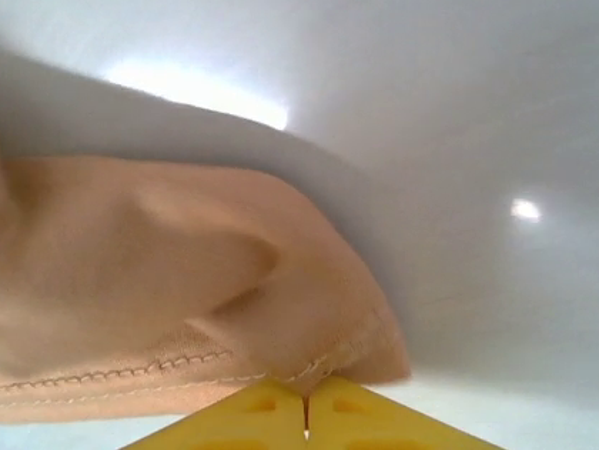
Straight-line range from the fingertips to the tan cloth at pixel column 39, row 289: 4.7 centimeters.
